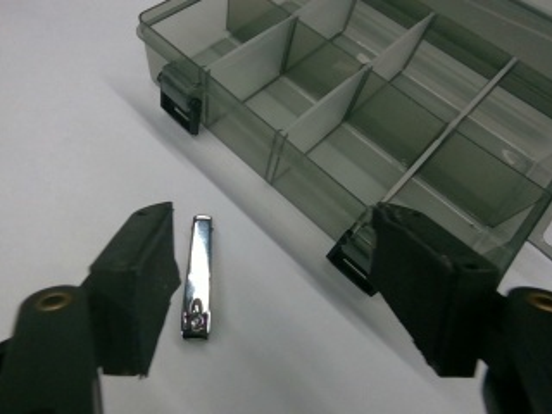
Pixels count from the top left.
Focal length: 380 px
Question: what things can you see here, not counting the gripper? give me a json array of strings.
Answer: ["nail clipper", "clear gray plastic box with dividers", "white surface"]

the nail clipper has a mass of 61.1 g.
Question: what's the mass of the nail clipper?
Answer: 61.1 g

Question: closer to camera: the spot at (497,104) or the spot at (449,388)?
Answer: The spot at (449,388) sits closer.

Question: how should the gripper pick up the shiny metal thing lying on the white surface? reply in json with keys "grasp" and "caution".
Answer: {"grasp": "close the jaws across its narrow sides near the middle", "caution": "it's smooth metal, so grip firmly enough that it doesn't slip"}

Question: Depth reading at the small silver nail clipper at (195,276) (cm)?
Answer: Close to 16.2 cm.

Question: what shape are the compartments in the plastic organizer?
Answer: they're rectangular.

